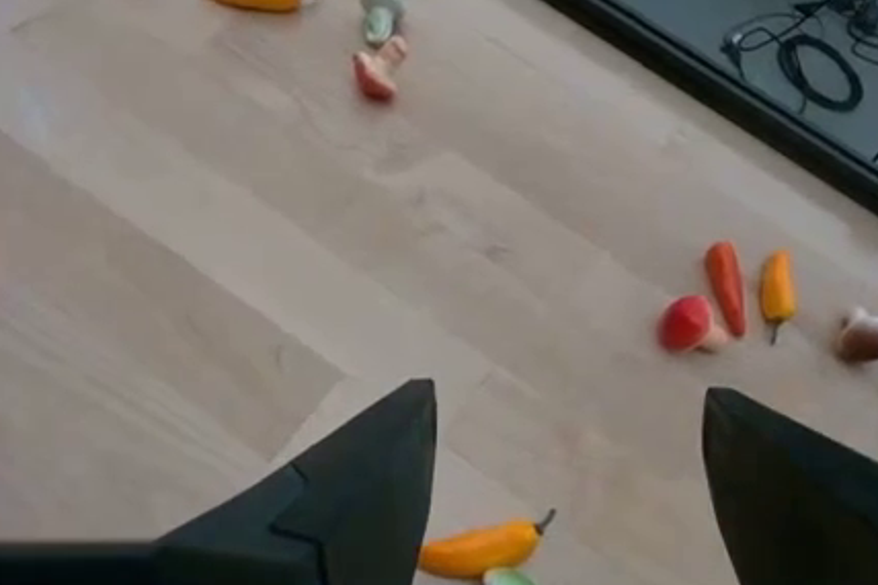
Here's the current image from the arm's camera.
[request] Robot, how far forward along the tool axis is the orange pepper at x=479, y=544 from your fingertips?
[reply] Estimated 11.3 cm.
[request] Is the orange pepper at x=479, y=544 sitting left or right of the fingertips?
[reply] I'd say left.
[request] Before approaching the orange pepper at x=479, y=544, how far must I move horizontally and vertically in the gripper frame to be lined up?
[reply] It's 2.5 cm left and 12.6 cm down in the gripper's frame.
